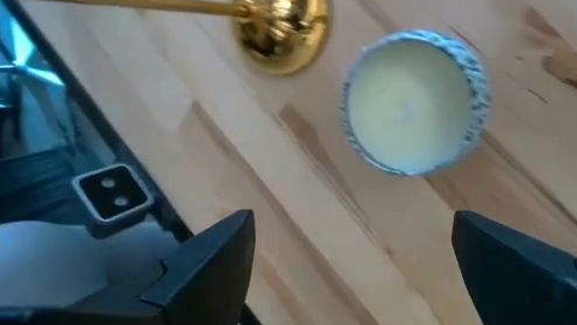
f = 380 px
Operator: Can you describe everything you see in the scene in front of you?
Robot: A round container with a blue-and-white patterned rim, holding what looks like a pale cream candle, sits on a light wooden surface with visible grain. A shiny gold-coloured metal object with a rounded end and a long stem lies near the top, partly out of view. Two dark gripper fingers reach in from the bottom, and a darker area with a square-framed black part is at the left beyond the wood's edge.
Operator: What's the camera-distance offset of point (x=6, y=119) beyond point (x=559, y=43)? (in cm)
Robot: 225.1
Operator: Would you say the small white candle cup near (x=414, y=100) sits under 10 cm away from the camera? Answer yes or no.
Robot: no
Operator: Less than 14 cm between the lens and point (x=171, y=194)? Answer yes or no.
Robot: no
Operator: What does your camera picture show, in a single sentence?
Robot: It shows a pale candle-like item in a patterned round container and a shiny gold-coloured metal object on a wooden surface, with dark gripper fingers at the bottom.
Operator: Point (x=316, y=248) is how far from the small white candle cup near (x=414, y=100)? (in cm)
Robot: 12.9
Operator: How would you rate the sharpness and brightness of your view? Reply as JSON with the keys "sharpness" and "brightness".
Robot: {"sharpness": "slightly blurry", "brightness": "well lit"}
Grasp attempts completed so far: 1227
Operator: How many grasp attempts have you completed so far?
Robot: I have completed 1227 grasp attempts so far.
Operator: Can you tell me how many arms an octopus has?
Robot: An octopus has eight arms.
